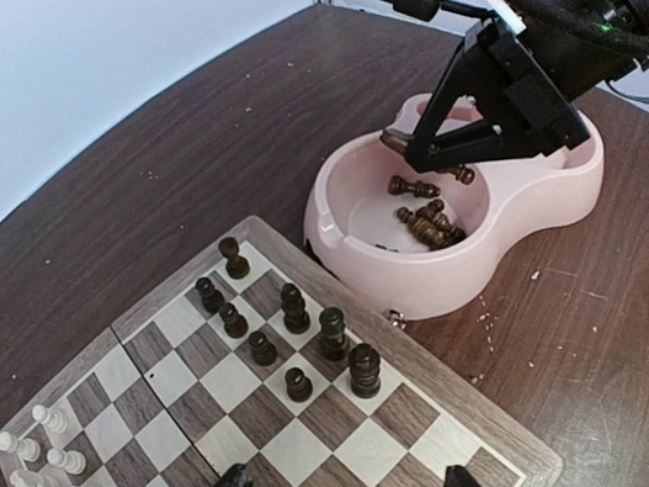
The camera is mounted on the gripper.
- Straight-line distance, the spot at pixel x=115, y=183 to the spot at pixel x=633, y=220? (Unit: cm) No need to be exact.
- about 54 centimetres
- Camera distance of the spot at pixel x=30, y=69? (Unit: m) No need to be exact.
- about 0.39 metres
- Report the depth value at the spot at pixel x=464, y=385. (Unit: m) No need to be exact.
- about 0.23 metres
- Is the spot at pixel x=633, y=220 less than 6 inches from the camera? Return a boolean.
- false
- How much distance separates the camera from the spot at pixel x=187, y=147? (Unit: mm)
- about 439 millimetres
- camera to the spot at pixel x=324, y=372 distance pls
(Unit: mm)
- about 243 millimetres
